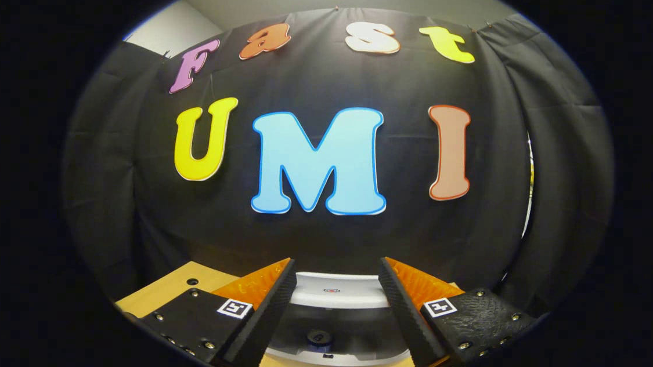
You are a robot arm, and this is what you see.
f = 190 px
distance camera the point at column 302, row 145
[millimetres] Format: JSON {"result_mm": 443}
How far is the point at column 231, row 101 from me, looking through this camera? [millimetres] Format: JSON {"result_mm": 487}
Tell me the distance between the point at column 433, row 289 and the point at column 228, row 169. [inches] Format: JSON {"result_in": 21.9}
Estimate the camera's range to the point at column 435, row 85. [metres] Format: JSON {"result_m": 0.398}
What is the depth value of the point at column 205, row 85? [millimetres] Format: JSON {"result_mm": 507}
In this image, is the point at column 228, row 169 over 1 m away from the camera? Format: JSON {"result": false}
